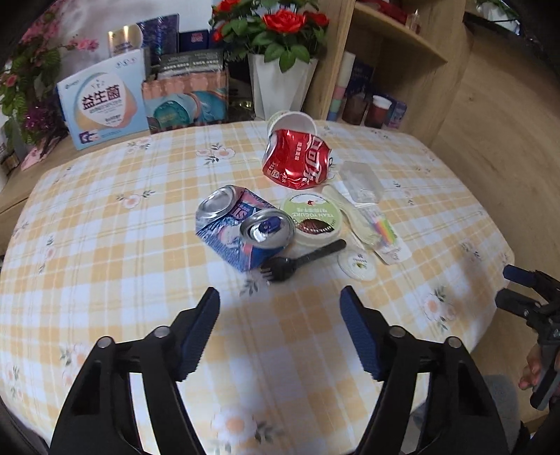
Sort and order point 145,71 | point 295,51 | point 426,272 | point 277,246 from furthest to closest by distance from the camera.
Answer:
point 145,71
point 295,51
point 426,272
point 277,246

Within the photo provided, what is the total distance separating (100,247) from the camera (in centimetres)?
20.8

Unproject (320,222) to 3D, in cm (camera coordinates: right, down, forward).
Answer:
(5.0, -1.2, 25.7)

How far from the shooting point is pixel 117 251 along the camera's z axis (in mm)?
211

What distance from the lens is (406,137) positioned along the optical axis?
587mm

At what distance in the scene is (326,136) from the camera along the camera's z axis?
1.481 ft

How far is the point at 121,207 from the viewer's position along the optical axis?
0.252 metres

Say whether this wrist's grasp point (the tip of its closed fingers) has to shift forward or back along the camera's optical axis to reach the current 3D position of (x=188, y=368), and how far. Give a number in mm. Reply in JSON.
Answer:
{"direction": "back", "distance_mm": 67}

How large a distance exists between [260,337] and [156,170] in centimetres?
30.3

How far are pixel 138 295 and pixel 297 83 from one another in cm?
52.0

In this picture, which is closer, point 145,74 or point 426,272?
point 426,272

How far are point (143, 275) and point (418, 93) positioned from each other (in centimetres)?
92.7

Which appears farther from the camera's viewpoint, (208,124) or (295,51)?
(208,124)

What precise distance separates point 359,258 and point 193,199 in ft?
0.746

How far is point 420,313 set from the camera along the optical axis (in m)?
0.213

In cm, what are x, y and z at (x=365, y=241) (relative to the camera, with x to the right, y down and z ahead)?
(11.2, 1.2, 26.3)

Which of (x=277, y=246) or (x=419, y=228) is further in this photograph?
(x=419, y=228)

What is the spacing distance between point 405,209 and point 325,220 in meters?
0.181

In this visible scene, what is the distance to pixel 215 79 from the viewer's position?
0.358 meters

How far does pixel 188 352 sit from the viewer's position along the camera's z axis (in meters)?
0.067

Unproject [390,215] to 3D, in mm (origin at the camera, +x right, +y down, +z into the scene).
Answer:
(180, -28, 314)

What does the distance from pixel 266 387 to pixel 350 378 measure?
8.0 cm

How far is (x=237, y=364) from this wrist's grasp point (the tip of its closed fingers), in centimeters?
9.7

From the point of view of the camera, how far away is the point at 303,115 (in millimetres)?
314

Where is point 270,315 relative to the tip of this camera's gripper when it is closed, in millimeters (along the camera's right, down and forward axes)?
(-8, 45, 67)

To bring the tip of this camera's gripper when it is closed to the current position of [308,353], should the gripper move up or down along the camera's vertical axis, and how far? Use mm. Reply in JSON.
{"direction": "down", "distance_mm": 79}

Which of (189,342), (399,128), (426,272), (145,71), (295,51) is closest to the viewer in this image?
(189,342)
